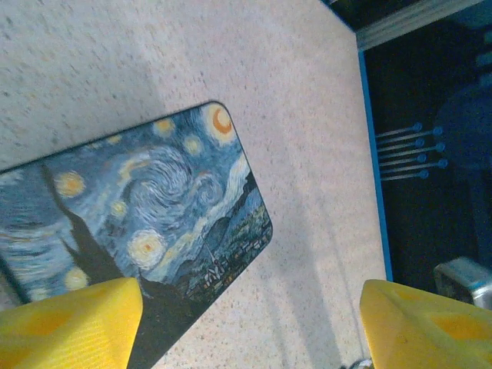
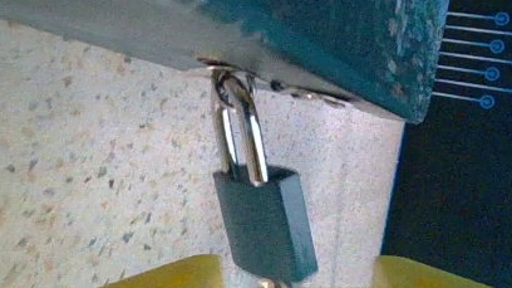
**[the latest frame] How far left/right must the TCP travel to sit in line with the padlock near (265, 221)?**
0.7 cm left.

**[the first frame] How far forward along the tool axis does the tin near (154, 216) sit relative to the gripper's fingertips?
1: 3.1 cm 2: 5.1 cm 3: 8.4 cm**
3

